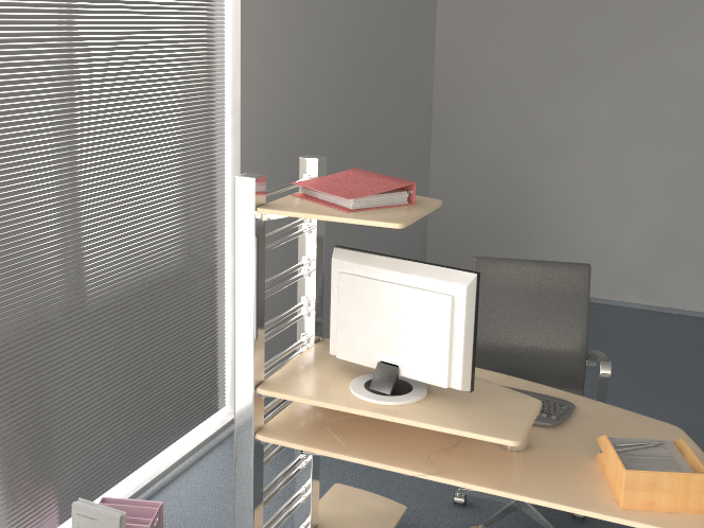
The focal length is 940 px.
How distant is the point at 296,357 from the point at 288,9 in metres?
2.24

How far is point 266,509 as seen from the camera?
4037mm

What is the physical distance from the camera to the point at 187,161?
4.19 meters

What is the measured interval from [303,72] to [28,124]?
2131mm

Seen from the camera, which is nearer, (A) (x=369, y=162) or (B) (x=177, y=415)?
(B) (x=177, y=415)

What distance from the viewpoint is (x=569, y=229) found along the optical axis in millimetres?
7120

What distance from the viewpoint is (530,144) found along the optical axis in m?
7.08

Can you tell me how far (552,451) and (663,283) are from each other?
4283 mm

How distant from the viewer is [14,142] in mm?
3131

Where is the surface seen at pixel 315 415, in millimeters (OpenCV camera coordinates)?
(-125, 508, 3206)

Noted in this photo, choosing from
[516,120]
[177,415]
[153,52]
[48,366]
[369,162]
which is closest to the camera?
[48,366]

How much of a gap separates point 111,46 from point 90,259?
839mm

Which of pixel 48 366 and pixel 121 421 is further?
pixel 121 421

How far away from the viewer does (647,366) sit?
5.89m

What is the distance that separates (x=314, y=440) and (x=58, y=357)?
112 centimetres

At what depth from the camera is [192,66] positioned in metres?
4.14

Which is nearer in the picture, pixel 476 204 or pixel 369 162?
pixel 369 162

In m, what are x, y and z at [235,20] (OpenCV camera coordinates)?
(-0.55, -1.15, 4.35)

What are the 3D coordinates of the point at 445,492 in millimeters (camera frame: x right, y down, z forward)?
(409, 1003, 4255)

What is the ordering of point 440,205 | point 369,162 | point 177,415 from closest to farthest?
point 440,205
point 177,415
point 369,162

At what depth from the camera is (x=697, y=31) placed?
649 centimetres

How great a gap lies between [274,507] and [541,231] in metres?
3.82

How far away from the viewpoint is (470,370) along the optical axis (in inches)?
114
